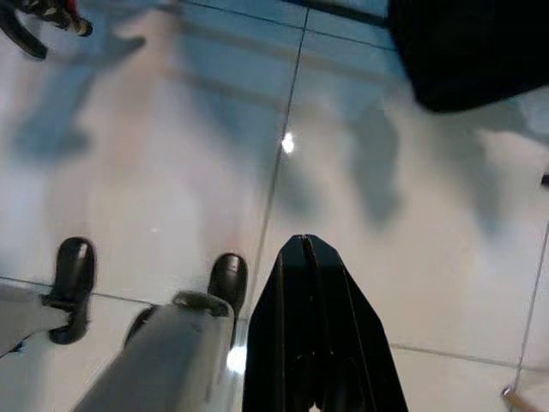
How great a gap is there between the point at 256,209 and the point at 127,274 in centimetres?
26.8

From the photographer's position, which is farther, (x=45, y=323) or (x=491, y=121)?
(x=491, y=121)

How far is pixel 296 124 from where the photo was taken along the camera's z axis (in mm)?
685

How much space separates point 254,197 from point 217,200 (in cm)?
7.1

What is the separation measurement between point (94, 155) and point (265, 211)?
1.098 feet

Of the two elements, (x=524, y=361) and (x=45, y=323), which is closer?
(x=45, y=323)

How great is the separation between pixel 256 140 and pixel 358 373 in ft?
2.068

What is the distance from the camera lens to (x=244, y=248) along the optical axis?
26.49 inches

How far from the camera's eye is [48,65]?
63.5 centimetres

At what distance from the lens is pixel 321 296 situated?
0.078 m

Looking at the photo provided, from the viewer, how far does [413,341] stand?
0.720m

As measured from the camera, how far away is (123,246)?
64.9 centimetres

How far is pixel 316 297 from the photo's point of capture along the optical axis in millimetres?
79

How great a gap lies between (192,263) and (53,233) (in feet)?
0.852

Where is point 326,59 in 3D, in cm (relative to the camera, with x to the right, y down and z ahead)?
(10.4, -28.1, 69.3)

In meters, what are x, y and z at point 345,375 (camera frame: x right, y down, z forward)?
(0.014, 0.033, 0.067)

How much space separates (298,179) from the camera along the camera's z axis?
2.248 ft

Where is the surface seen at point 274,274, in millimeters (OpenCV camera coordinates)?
(0, 18, 89)

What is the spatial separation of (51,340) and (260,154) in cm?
50.6

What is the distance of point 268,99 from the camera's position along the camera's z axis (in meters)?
0.679
